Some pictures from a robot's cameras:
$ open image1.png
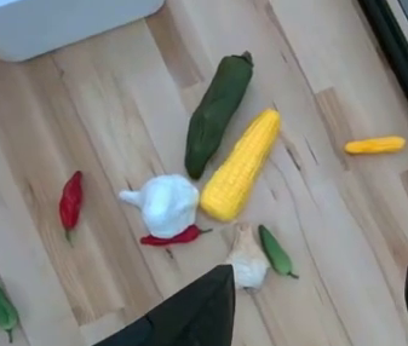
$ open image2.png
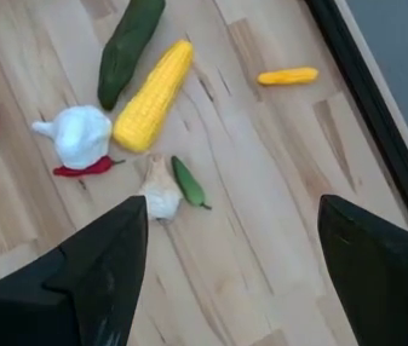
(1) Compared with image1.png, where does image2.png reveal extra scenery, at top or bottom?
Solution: Bottom
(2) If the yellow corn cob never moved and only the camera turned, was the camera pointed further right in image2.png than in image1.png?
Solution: Yes
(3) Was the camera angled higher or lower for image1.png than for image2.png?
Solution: Higher
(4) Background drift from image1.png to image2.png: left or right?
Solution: Left
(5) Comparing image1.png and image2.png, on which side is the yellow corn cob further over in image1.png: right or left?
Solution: Right
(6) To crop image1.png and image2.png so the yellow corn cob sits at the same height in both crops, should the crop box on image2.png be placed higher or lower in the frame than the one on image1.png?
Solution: Higher
